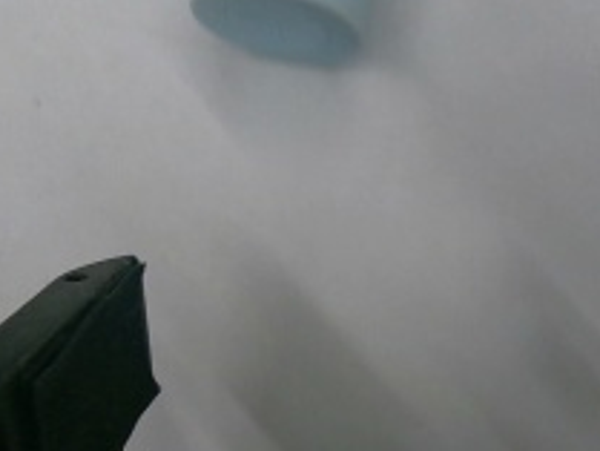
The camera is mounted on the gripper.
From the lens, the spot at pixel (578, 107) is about 12.0 centimetres away.
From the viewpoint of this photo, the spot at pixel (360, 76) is 12.8 centimetres away.
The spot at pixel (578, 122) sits 12.0 centimetres from the camera.
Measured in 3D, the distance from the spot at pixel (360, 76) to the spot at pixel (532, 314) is 5.8 centimetres.
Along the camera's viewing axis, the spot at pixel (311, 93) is 12.9 centimetres out.
